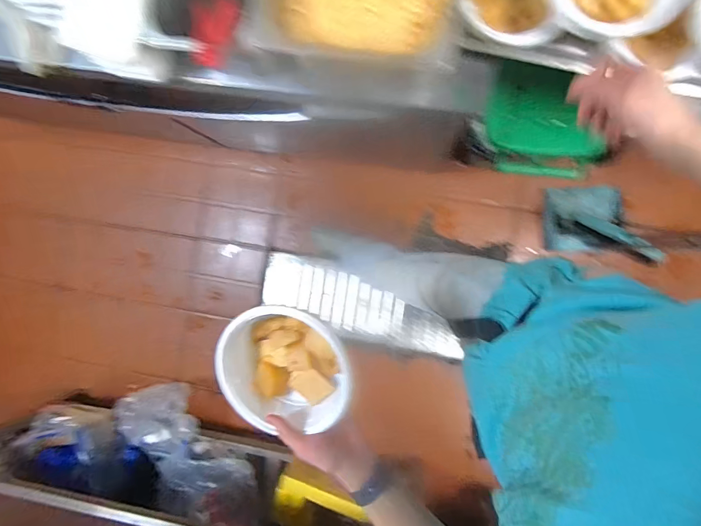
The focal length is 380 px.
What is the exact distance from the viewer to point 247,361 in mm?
496

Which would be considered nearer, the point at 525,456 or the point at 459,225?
the point at 525,456

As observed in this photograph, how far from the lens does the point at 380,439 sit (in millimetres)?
1564

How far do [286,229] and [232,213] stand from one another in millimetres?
237

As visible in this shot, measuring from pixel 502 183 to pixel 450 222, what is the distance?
254 mm

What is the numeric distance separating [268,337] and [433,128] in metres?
1.245

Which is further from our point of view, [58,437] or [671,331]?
[58,437]

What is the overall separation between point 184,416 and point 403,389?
0.856m

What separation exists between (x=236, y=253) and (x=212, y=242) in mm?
119

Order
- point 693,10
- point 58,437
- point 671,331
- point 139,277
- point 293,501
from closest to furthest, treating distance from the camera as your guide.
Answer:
point 671,331 < point 693,10 < point 293,501 < point 58,437 < point 139,277

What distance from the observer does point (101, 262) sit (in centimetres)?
162.7

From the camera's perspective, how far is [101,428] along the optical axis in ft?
4.650

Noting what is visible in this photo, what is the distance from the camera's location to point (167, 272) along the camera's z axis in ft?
5.339

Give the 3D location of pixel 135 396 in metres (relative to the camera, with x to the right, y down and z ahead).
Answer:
(-0.799, 0.497, 1.401)

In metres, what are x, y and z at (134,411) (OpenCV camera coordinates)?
(-0.789, 0.544, 1.378)

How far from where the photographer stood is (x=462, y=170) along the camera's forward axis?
149.7 centimetres

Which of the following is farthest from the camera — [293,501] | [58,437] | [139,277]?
[139,277]

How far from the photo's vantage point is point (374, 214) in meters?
1.685

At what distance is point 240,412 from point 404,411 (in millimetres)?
1212

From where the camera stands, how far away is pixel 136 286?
164.2 cm

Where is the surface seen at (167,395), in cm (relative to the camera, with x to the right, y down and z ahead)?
(-67.9, 49.2, 140.1)

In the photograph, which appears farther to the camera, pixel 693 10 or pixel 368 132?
pixel 368 132

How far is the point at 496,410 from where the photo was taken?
16.37 inches
